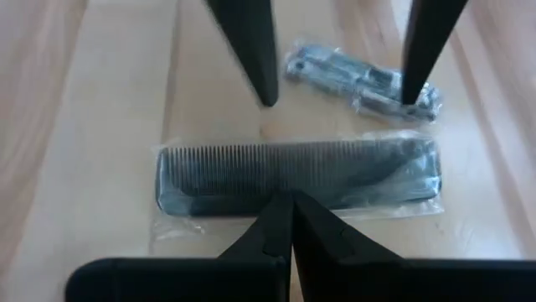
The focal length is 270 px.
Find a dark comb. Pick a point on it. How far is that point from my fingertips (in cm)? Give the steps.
Where the fingertips would meet: pixel (294, 201), depth ~ 11.0 cm
Dark comb: pixel (301, 171), depth ~ 12.0 cm
Forward = object depth - fingertip depth = 12.0 - 11.0 = 1.0 cm
Right of the fingertips ~ 0.4 cm
Down from the fingertips ~ -1.1 cm
Straight-line distance = sqrt(forward**2 + right**2 + down**2) = sqrt(1.0**2 + 0.4**2 + (-1.1)**2) = 1.5 cm
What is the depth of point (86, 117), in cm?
11.6
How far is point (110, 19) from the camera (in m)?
0.135
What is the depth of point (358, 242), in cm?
6.4
